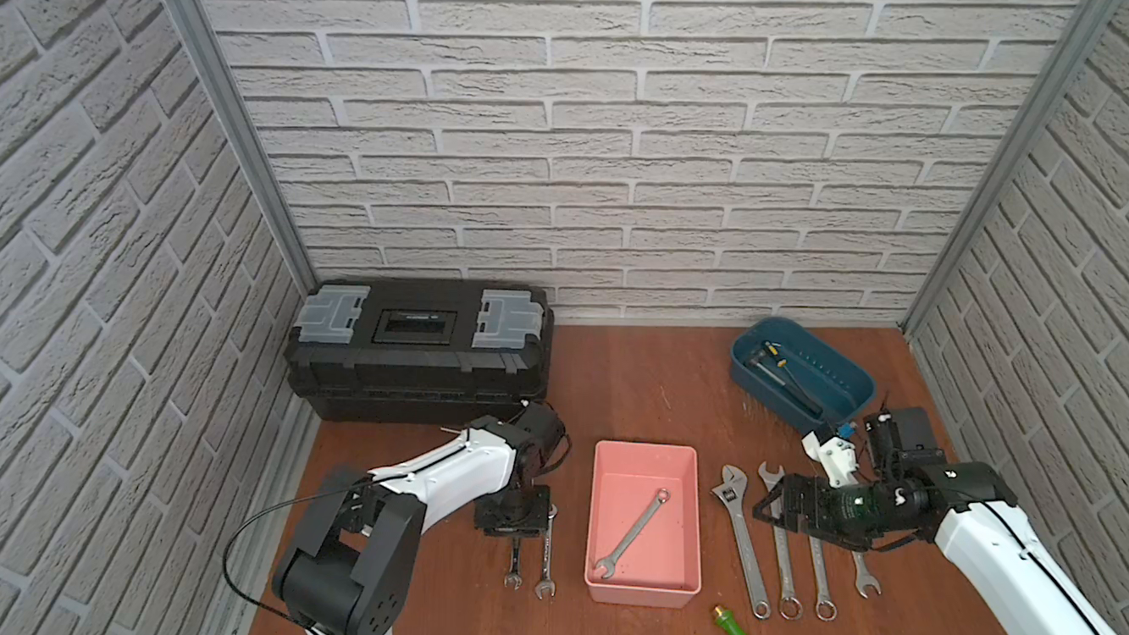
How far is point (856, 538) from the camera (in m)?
0.72
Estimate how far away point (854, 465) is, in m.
0.74
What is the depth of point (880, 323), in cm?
127.0
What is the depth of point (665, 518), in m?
0.96
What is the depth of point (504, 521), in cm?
80.1
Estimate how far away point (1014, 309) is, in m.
0.98
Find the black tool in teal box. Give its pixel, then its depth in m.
(768, 356), 1.170 m
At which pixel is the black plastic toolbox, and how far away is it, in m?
(488, 350), 0.961 m
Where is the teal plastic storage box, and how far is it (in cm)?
(819, 391), 114.2 cm
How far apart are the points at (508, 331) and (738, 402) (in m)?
0.44
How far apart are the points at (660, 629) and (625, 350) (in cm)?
53.2
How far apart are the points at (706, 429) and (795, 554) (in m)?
0.25
